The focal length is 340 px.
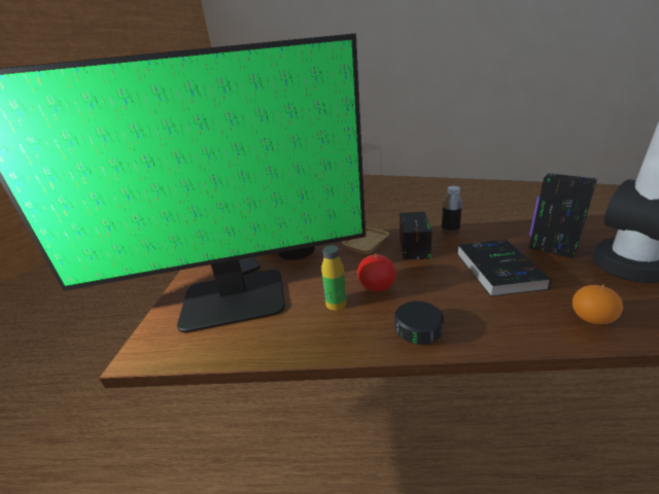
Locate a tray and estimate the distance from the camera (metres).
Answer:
[367,243], 0.931 metres

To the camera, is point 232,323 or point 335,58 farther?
point 232,323

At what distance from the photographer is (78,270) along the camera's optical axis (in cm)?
66.2

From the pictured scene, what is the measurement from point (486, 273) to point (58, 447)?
1.87 meters

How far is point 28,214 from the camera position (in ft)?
1.97

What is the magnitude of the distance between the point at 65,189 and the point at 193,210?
0.681ft

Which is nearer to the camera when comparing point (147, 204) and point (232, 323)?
point (147, 204)

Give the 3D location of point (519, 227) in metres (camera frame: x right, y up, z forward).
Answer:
(0.515, 0.052, 0.933)

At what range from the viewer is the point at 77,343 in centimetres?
207.6

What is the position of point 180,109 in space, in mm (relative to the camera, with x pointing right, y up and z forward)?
(-248, 229, 572)

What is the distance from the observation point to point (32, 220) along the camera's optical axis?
0.60 m

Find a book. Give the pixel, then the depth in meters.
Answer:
(503, 268), 0.731 meters

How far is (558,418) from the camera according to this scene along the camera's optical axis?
139.3cm

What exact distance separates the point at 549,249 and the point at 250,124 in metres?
0.72

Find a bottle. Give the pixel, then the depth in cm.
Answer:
[451, 212], 90.1 cm

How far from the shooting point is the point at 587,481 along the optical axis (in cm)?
118.9

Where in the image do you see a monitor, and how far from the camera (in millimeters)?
(187, 165), 614 millimeters

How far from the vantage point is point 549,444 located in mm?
1309

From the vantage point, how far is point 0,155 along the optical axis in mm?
552

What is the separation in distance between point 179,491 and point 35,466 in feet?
2.19

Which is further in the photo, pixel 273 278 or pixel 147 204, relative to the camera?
pixel 273 278
